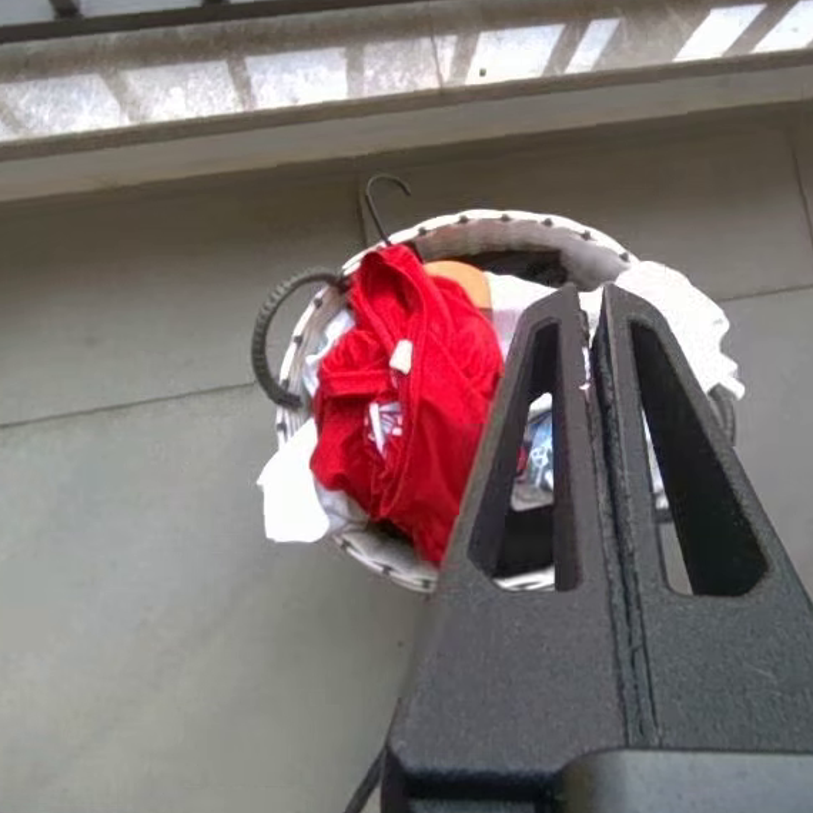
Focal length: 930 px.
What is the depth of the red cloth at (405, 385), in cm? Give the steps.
Physical size: about 21.4 cm
Endpoints: (366, 512), (438, 279)
Size in pixels = sqrt((438 - 366)^2 + (512 - 279)^2) = 244 px
Depth = focal length * physical size / size in pixels = 930 * 21.4 / 244 = 81.6 cm
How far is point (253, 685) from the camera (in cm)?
114.2
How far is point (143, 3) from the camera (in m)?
0.902
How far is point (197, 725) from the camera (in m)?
1.123
